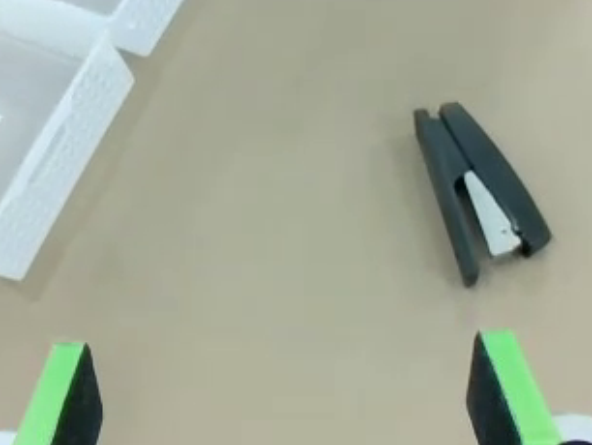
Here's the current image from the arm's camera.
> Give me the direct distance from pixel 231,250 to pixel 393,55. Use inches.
7.5 inches
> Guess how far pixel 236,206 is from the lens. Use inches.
20.1 inches
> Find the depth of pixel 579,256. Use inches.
17.2 inches
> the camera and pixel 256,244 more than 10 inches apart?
Yes
